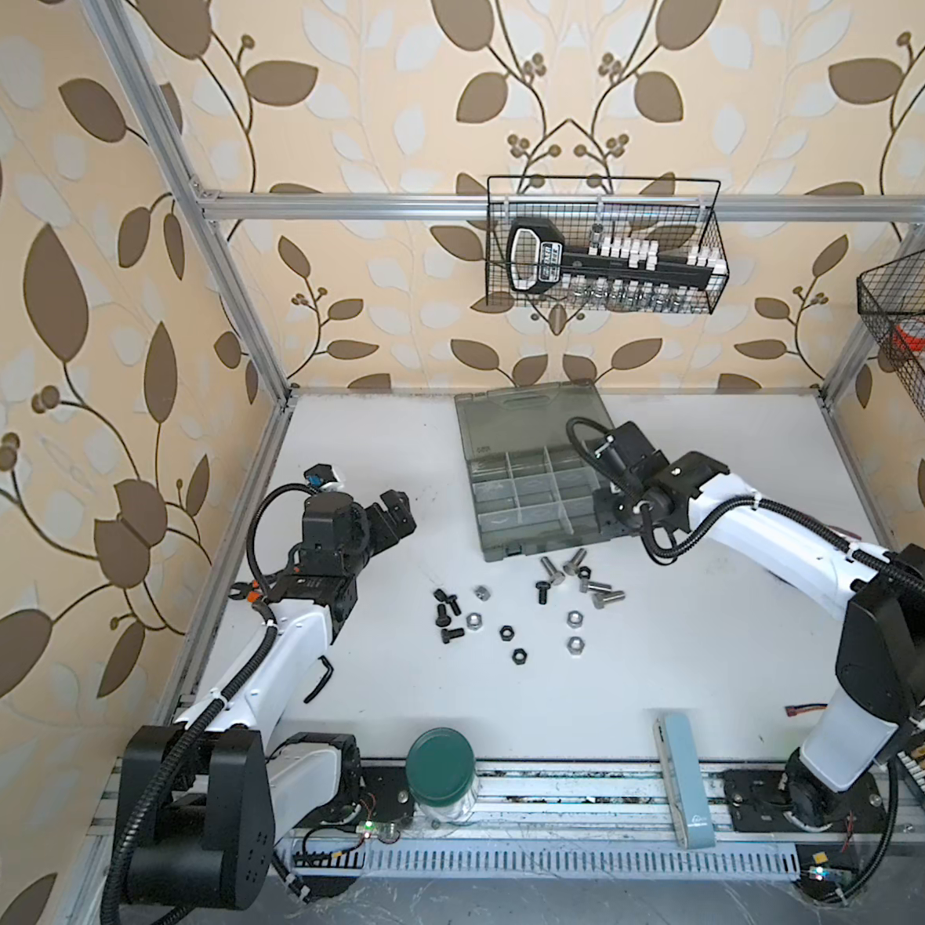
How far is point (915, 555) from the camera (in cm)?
48.4
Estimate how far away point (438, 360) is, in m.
1.205
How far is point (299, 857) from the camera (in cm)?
73.8
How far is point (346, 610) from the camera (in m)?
0.640
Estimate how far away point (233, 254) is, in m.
1.021
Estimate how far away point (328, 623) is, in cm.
59.7
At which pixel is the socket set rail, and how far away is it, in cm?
(603, 273), 85.8 cm
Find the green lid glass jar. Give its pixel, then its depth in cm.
(440, 766), 68.6 cm
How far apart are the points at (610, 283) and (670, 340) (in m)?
0.335
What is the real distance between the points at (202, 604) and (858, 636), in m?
0.974
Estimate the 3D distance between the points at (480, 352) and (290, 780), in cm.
83.2
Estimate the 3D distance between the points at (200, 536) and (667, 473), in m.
0.801
